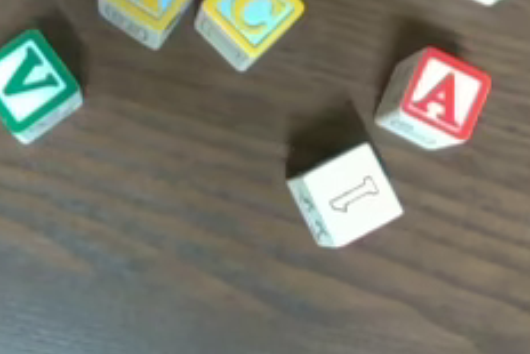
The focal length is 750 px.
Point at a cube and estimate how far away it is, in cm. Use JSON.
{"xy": [432, 99], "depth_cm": 28.4}
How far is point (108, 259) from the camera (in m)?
0.299
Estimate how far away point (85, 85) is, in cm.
30.6
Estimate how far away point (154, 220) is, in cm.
30.2
